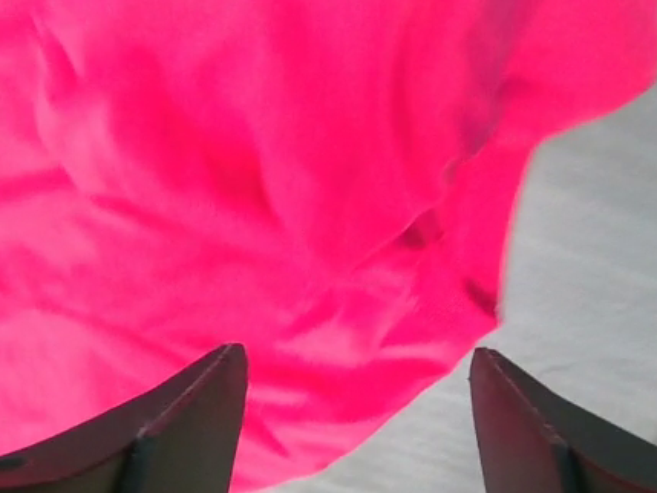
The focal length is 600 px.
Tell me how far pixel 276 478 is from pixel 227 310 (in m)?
0.091

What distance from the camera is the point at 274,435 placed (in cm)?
27.8

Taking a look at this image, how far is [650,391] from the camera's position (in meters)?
0.265

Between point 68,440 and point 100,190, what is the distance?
0.188 meters

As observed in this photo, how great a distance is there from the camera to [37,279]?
284 millimetres

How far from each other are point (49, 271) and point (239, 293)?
0.293 ft

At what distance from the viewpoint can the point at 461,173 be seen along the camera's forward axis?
24.1 cm

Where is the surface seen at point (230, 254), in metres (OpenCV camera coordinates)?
(-0.043, 0.004, 0.271)

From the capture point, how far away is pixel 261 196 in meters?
0.244

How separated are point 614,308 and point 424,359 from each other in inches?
3.43

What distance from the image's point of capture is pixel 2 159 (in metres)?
0.272

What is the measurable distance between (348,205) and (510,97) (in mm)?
76

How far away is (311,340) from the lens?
0.274m

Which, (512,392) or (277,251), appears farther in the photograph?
(277,251)

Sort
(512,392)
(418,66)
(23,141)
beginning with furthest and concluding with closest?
(23,141) > (418,66) > (512,392)

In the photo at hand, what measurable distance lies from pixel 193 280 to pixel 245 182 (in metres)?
0.059

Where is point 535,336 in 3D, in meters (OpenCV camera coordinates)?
(0.094, 0.041, 0.265)

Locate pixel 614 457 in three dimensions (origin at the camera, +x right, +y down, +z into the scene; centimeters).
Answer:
(3.8, 2.8, 7.5)

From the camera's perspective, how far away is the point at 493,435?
11.7cm

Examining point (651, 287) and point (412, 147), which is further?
point (651, 287)

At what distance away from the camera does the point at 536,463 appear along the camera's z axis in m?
0.086

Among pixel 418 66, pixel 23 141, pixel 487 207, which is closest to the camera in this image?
pixel 418 66

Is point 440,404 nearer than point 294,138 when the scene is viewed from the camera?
No
